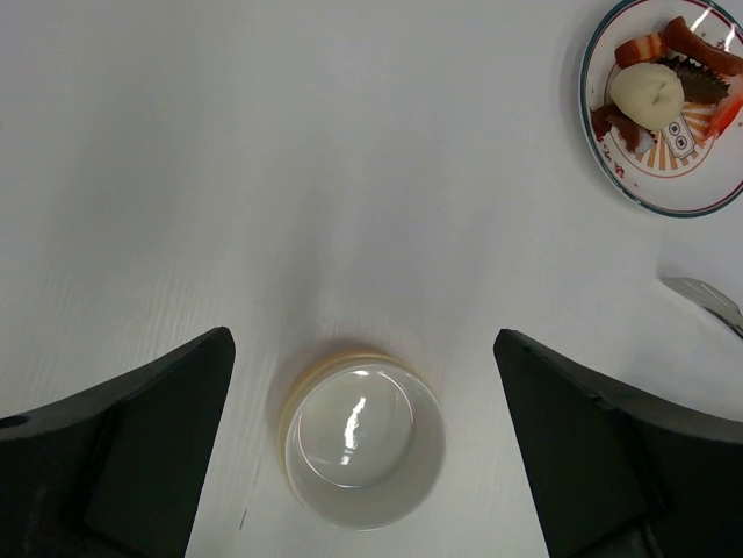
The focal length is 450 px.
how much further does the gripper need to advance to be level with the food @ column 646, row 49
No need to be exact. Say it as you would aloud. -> Thirty-two centimetres
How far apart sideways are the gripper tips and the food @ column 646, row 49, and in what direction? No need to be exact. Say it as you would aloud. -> Right: twenty-three centimetres
